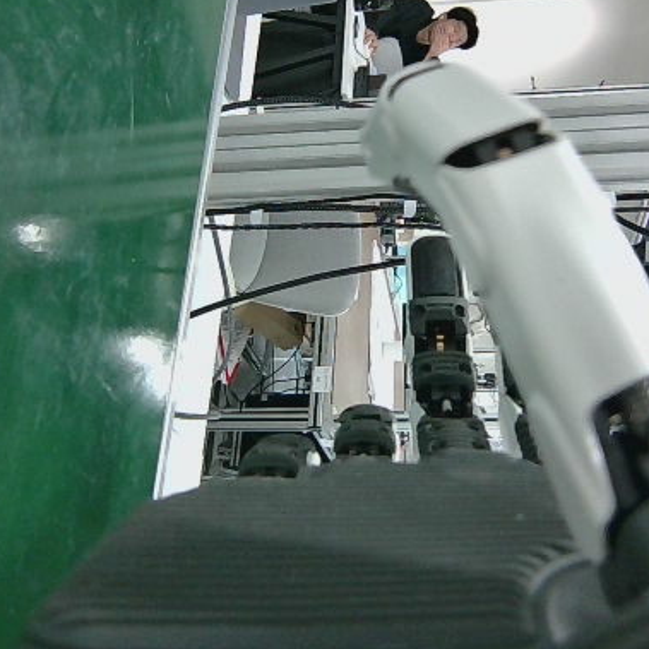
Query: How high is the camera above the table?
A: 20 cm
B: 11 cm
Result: B
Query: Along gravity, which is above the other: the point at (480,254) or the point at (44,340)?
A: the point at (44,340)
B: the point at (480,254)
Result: B
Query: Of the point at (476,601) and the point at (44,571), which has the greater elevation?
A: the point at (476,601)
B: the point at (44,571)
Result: A
